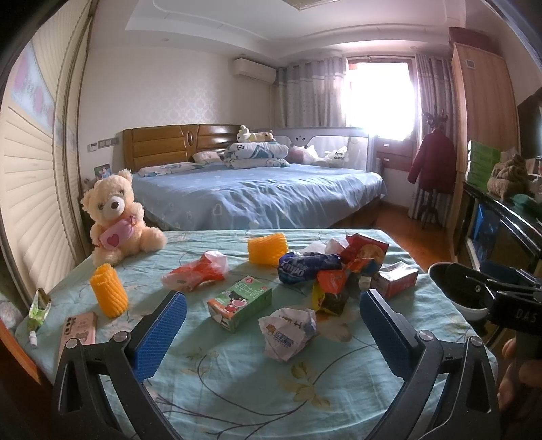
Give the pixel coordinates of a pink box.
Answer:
(80, 330)

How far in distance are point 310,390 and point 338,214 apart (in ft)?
3.139

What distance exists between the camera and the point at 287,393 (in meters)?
0.169

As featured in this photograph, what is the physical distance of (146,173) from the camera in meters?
1.587

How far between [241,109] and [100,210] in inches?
114.74

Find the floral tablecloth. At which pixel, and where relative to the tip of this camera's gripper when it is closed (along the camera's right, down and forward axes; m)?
(237, 389), offset (-0.038, 0.128, 0.041)

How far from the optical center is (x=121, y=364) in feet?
0.153

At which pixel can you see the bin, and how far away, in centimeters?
[451, 288], 30.5 centimeters

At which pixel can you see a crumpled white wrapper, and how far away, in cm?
(288, 333), 20.8 cm

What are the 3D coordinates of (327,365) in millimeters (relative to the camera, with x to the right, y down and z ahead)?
(61, 152, 201)

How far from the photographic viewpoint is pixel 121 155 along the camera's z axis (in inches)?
62.60

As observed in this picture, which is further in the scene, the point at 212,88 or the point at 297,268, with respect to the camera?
the point at 212,88

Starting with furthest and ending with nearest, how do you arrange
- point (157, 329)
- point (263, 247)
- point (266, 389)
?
point (263, 247)
point (266, 389)
point (157, 329)

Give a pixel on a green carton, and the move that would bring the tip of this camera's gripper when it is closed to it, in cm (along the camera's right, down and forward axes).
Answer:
(239,301), offset (-4.6, 5.5, 13.2)

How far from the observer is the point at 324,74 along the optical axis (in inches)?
89.55

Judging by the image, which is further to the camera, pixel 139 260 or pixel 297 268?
pixel 139 260

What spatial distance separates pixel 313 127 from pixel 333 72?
1129 mm

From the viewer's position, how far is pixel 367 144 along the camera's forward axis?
1769mm

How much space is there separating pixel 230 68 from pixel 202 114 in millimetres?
880

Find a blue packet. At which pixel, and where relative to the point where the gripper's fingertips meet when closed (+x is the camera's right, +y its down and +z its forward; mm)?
[307,267], offset (50, 18, 185)

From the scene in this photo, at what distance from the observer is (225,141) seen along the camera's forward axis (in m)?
2.541

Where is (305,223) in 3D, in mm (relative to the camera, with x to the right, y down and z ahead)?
(115, -37, 789)

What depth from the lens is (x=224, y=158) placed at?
189.1 cm
